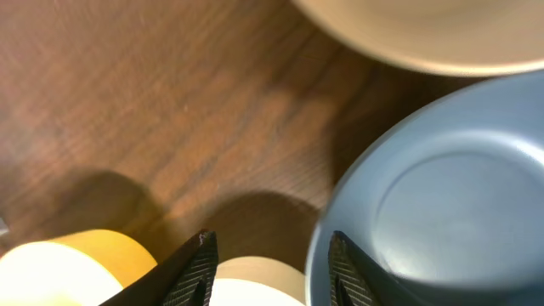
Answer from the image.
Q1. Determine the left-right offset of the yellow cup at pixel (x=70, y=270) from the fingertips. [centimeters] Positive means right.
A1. -12.3

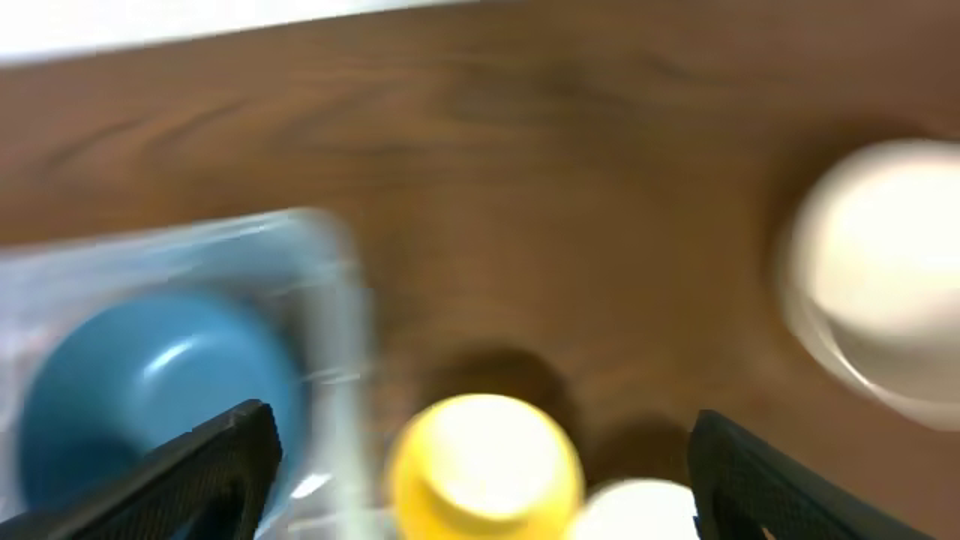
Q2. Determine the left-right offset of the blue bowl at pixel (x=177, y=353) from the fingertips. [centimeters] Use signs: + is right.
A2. -22.4

